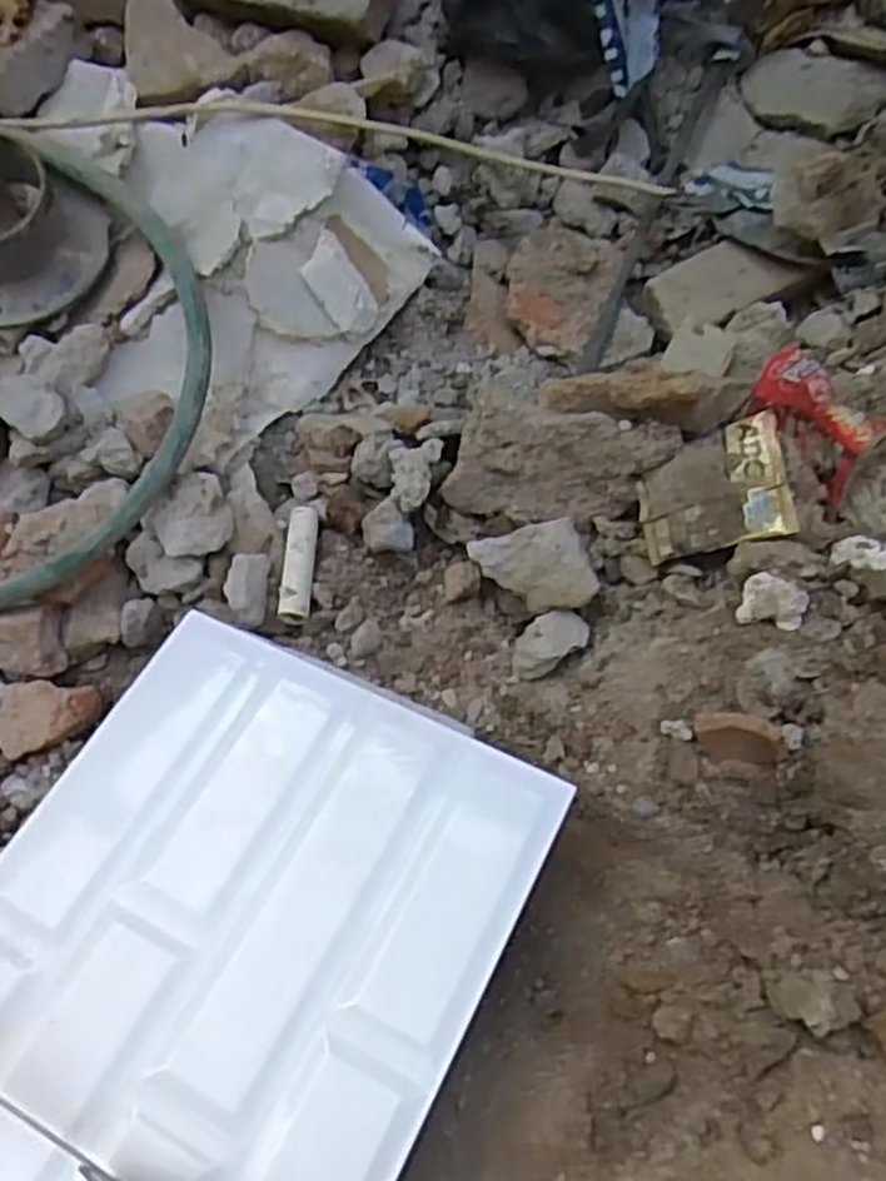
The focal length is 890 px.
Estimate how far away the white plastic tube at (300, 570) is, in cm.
67.7
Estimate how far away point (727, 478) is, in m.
0.628
